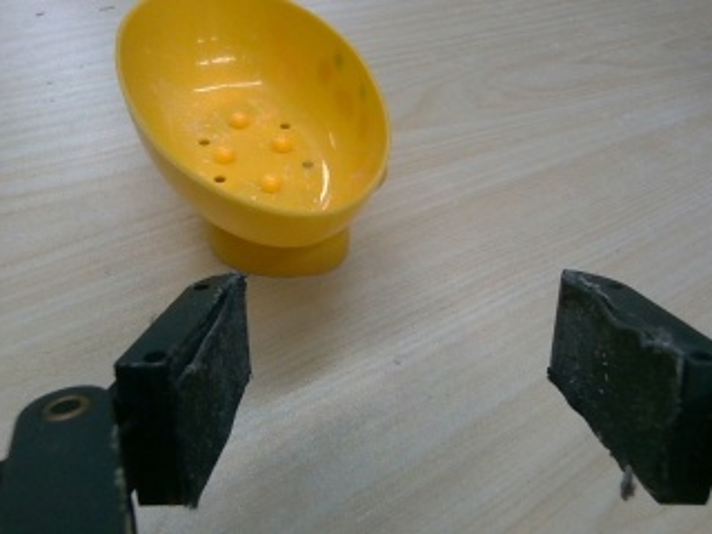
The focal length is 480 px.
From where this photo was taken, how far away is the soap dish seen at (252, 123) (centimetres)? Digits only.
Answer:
18.3
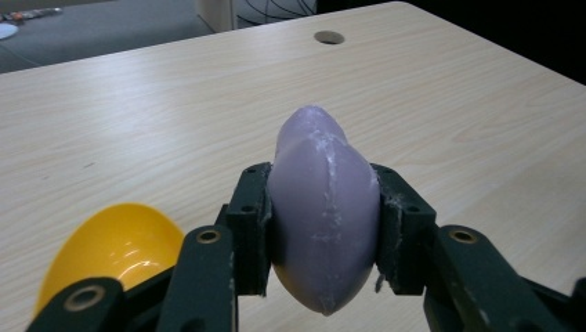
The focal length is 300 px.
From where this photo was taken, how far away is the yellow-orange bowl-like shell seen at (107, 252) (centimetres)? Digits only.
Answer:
17.3
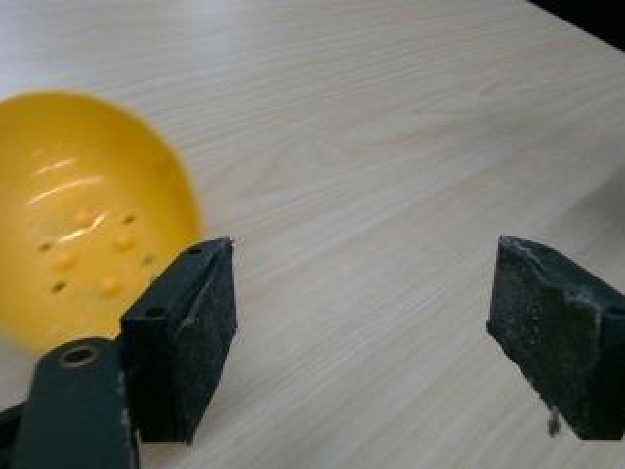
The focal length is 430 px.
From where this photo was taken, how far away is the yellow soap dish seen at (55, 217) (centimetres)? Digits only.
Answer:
17.2
